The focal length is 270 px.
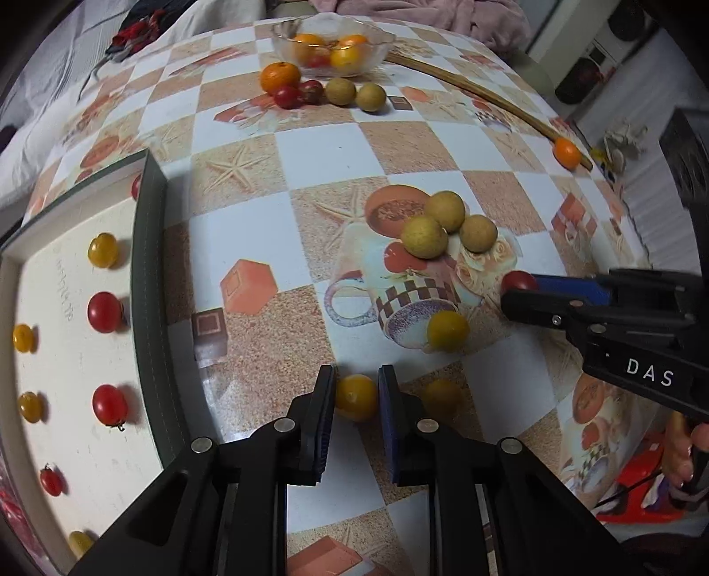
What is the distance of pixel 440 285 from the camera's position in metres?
0.155

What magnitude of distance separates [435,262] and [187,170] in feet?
0.601

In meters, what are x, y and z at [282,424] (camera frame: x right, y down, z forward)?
(-0.023, 0.037, 0.076)

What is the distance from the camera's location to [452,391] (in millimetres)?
122

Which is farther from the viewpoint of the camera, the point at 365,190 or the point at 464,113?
the point at 464,113

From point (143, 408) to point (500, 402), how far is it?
203 mm

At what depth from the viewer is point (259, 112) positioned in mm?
177

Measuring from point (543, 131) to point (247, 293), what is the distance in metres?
0.387

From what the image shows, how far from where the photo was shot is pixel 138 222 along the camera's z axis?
10.3cm

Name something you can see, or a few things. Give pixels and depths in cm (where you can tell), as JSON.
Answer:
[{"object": "yellow cherry tomato", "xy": [356, 398], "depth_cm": 11.1}, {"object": "white tray", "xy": [67, 355]}, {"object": "glass bowl", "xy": [377, 49]}]

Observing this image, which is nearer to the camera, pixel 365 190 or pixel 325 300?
pixel 325 300

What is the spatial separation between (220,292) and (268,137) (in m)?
0.123

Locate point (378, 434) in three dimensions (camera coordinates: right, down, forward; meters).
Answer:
(0.011, 0.067, 0.126)

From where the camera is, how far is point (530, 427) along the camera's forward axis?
13.8cm

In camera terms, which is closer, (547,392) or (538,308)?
(538,308)

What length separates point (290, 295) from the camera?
0.139m

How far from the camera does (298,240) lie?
0.488 feet

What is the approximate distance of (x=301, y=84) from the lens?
0.565 ft
